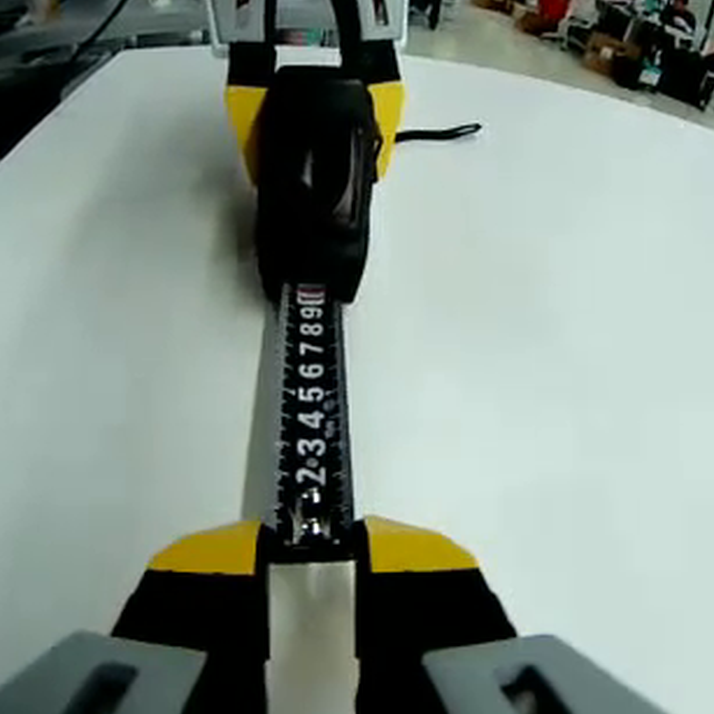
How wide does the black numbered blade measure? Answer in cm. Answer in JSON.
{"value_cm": 2.0}
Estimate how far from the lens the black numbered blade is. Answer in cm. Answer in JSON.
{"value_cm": 13.2}
